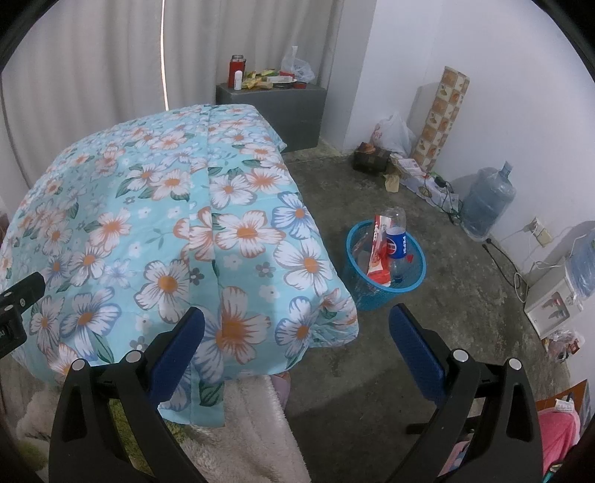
**Find the depth of the spot at pixel <449, 100>. [cm] Reply in plain English.**
The spot at pixel <449, 100> appears at a camera distance of 86.5 centimeters.

**Depth to the spot at pixel <297, 181>, please. [cm] Reply in plain English.**
From the viewpoint of this photo, the spot at pixel <297, 181> is 111.9 centimeters away.

**Can you measure the spot at pixel <177, 274> to the spot at pixel <341, 107>, in cm? Reply in plain English.**
Going straight from the spot at pixel <177, 274> to the spot at pixel <341, 107> covers 137.6 centimeters.

